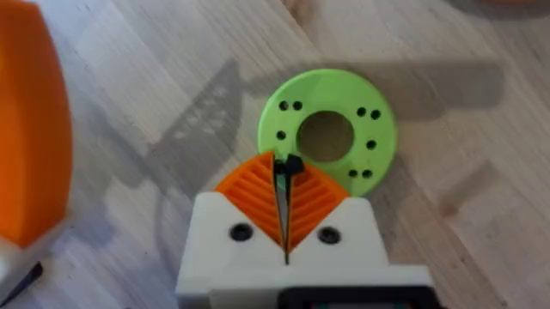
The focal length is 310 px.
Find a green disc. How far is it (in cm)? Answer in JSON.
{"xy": [329, 90], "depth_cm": 20.3}
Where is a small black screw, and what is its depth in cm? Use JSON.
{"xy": [241, 232], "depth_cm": 12.2}
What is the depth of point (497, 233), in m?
0.217
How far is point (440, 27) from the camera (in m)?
0.197
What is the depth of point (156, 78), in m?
0.223
